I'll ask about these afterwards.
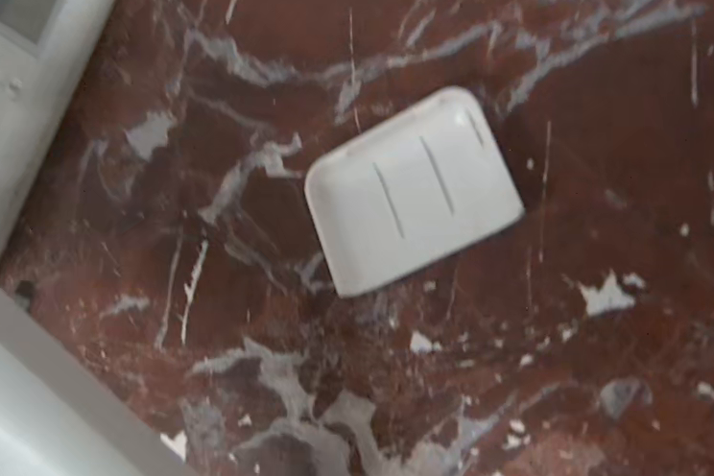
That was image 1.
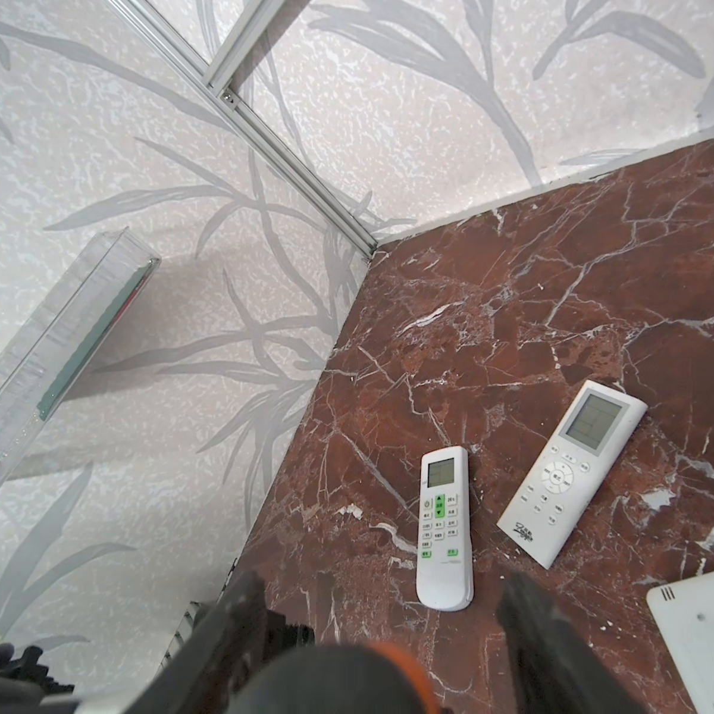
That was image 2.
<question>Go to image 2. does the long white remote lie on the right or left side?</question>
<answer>right</answer>
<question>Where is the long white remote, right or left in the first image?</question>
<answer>left</answer>
